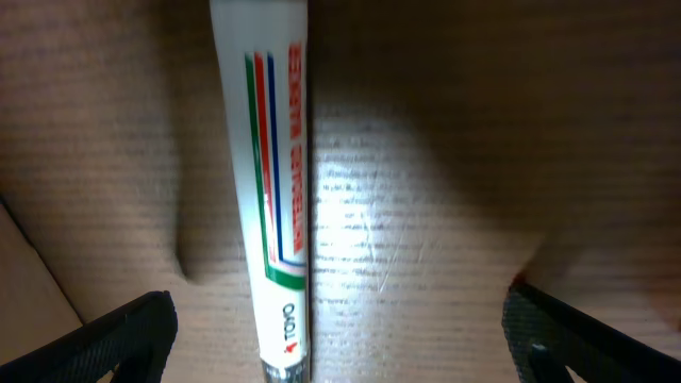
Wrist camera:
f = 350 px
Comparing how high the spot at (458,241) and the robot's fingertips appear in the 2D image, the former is higher.
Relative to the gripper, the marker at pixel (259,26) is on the left.
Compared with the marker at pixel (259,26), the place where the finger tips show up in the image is lower.
